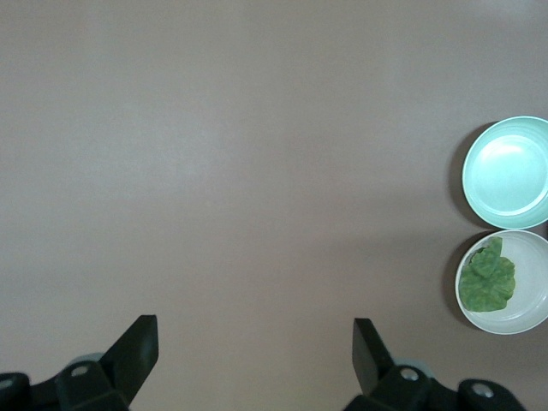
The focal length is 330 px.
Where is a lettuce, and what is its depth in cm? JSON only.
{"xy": [487, 278], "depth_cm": 61.0}
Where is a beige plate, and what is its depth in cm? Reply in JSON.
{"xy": [531, 287], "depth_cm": 62.0}
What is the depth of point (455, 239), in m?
0.616
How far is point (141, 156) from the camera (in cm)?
60.0
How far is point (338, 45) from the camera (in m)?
0.577
